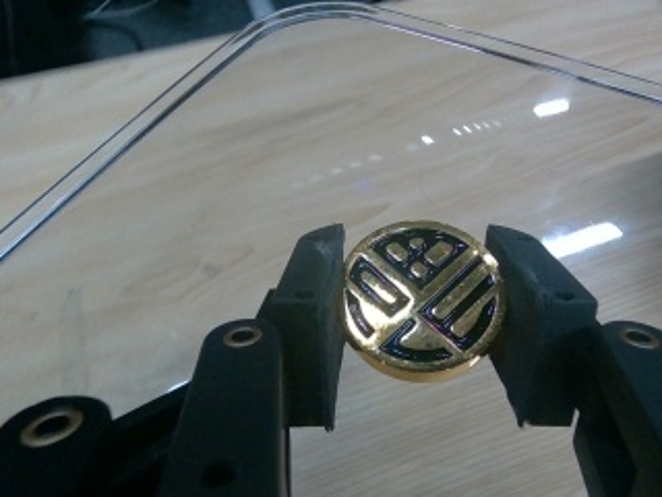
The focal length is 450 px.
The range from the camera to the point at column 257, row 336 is 0.074m.
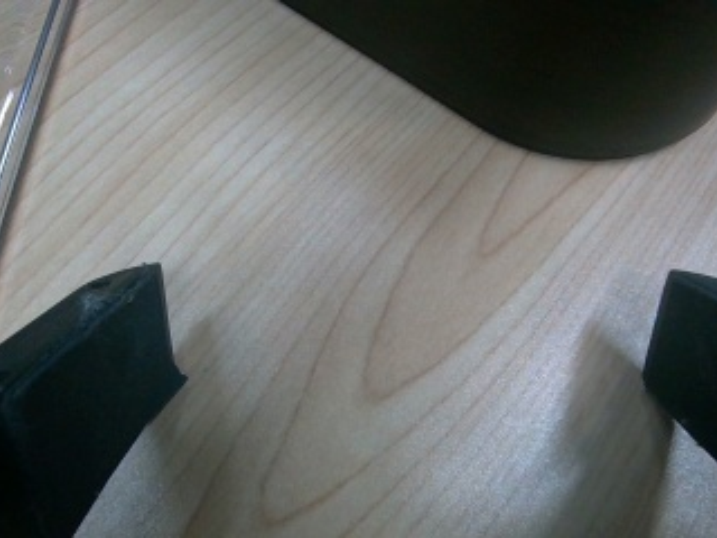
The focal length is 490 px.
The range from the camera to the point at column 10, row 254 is 0.107m.
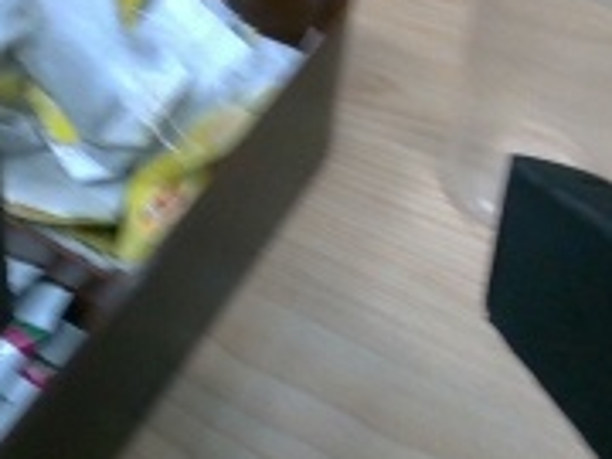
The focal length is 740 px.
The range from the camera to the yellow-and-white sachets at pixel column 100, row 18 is 0.184m.
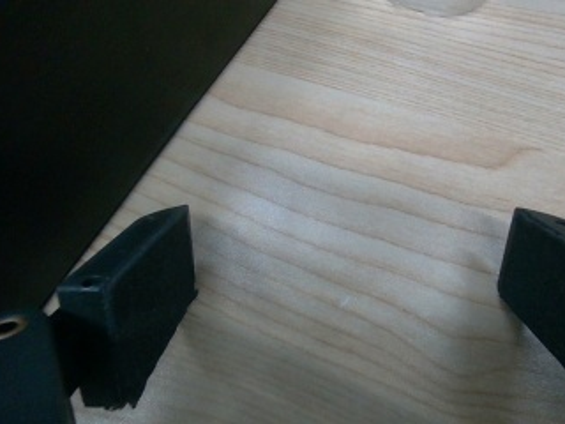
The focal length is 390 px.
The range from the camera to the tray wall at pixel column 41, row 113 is 0.081m.
